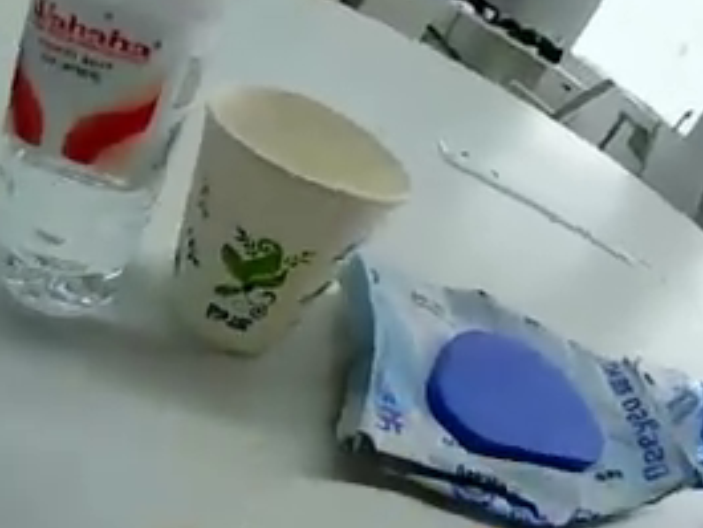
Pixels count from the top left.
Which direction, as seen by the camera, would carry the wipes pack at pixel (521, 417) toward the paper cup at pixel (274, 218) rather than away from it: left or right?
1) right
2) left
2
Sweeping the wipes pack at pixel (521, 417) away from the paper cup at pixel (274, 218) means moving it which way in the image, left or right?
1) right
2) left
1
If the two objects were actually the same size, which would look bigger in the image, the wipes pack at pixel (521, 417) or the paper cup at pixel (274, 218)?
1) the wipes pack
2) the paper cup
2
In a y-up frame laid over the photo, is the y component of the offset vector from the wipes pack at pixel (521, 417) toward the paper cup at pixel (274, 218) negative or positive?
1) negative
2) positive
2
